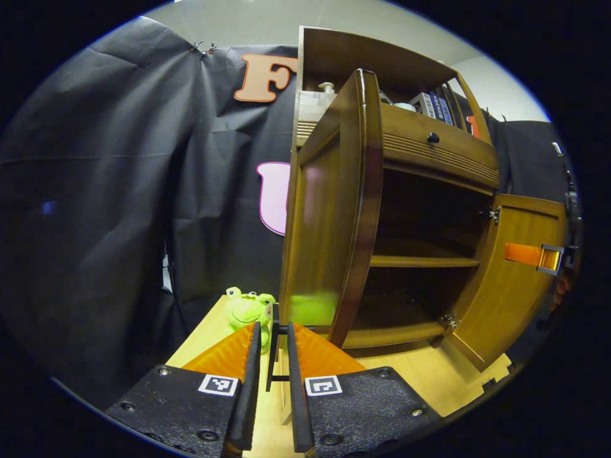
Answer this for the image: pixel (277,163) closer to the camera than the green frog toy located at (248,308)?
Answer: no
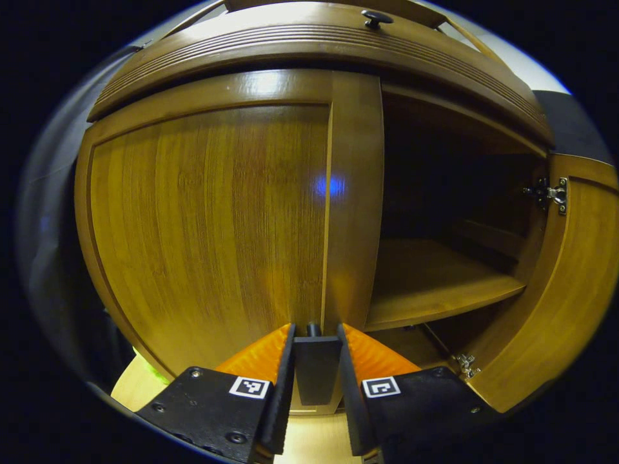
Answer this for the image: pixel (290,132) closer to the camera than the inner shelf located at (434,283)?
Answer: yes
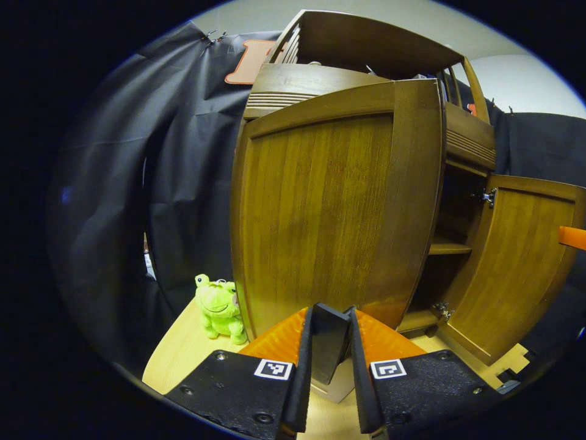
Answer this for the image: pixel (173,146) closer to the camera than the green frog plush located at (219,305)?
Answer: no
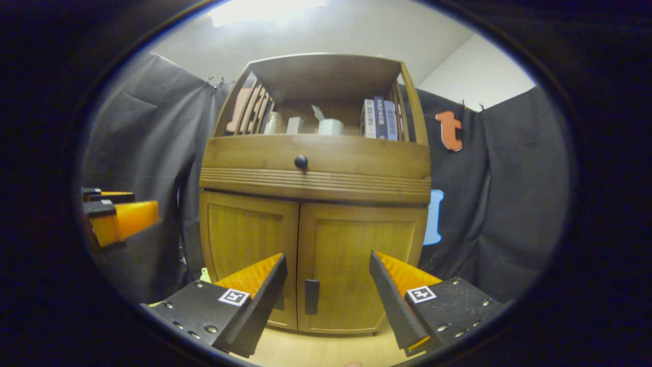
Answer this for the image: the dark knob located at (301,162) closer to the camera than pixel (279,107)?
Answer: yes
